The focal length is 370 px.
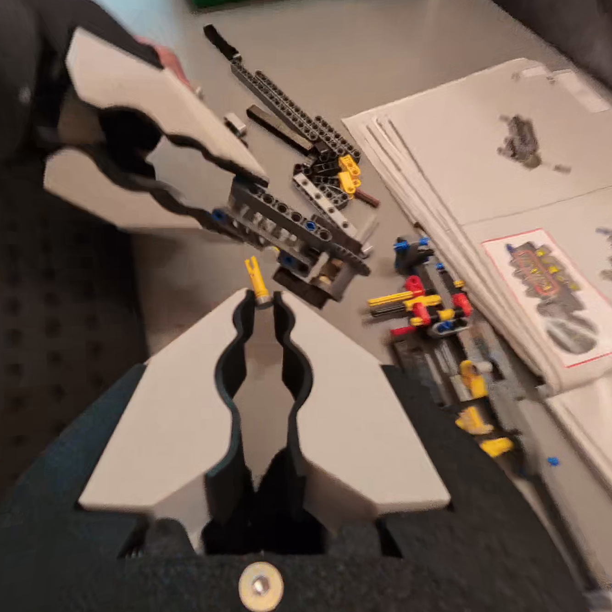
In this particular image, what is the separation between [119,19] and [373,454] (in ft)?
1.568

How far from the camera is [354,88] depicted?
35.3cm

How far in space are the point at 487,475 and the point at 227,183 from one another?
0.913 feet

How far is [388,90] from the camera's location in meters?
0.355

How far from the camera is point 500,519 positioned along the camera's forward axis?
0.205 ft

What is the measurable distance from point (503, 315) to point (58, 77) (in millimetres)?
277

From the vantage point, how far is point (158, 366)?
0.090m

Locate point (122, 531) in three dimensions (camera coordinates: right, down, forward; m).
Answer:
(-0.030, 0.037, 0.054)

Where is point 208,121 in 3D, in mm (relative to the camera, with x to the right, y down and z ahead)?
(-45, -82, 170)

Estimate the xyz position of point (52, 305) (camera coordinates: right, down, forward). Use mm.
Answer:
(-161, 1, 218)

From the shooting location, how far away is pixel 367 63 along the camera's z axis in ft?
1.213

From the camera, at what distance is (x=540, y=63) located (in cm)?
38.2

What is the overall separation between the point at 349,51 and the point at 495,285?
26.5 centimetres

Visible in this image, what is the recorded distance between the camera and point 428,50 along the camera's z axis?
382 millimetres

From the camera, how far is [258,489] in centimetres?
20.4

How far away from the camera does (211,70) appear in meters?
0.351

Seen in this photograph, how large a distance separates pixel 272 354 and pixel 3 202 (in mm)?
221

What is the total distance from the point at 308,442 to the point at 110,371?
6.91 inches
